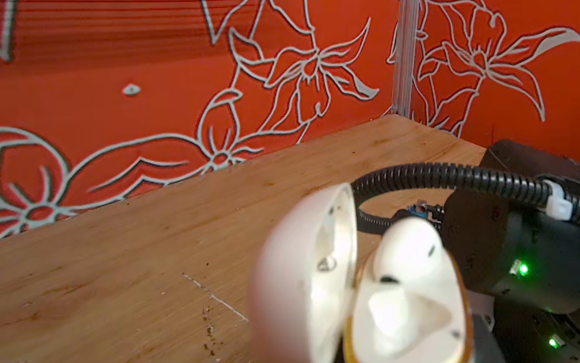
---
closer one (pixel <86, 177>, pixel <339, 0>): Pixel <86, 177>
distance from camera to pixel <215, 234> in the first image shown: 22.0 inches
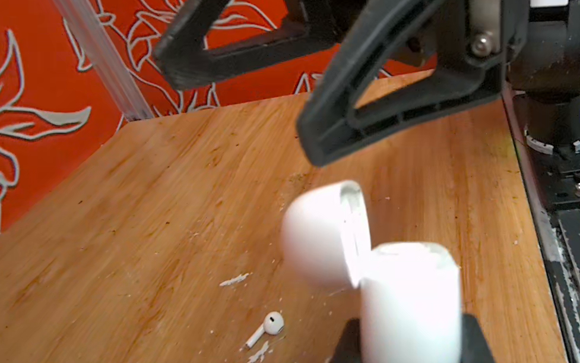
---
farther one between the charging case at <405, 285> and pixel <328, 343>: Pixel <328, 343>
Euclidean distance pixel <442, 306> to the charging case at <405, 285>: 0.3 inches
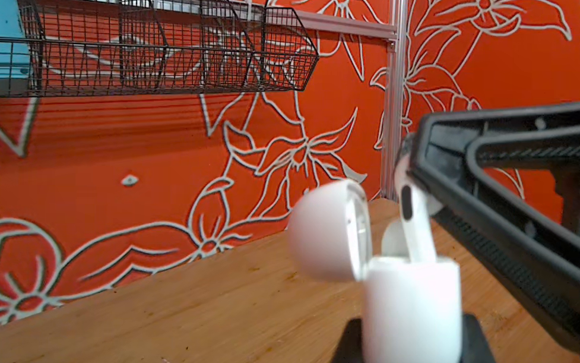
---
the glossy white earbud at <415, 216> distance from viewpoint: 3.6 inches
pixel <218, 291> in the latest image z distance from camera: 25.8 inches
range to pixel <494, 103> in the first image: 30.4 inches
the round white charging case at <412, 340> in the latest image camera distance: 3.0 inches
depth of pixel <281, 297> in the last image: 24.7 inches
